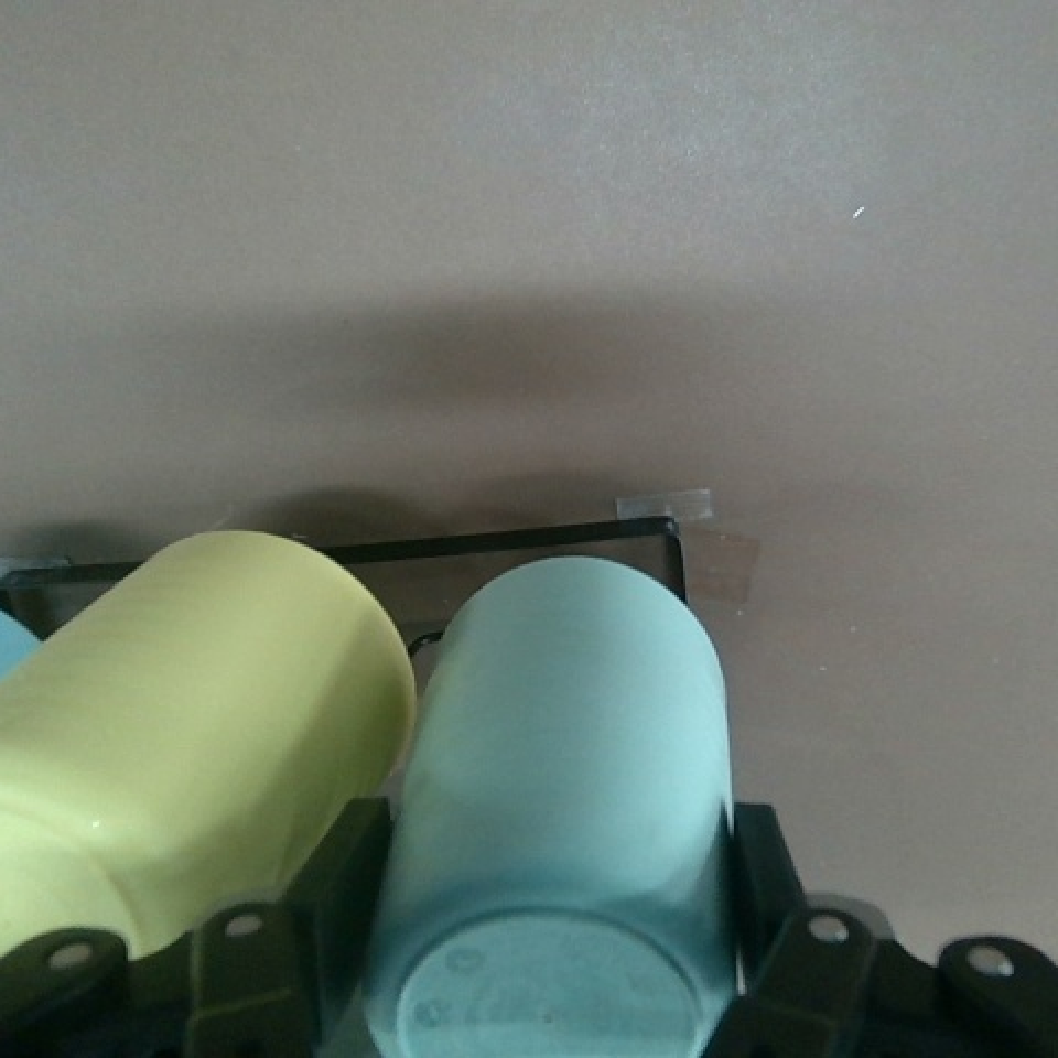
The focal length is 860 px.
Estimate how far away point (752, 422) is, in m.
0.266
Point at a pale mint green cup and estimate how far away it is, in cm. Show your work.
Location: (552, 772)
Edge pixels: (397, 807), (732, 807)
Apparent span = 732 - 397 = 335 px
Real span: about 5.8 cm
Depth = focal length * real span / apparent span = 860 * 5.8 / 335 = 14.9 cm
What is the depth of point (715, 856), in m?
0.138
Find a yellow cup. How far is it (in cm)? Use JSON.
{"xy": [177, 728], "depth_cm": 13.8}
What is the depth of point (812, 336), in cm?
25.8
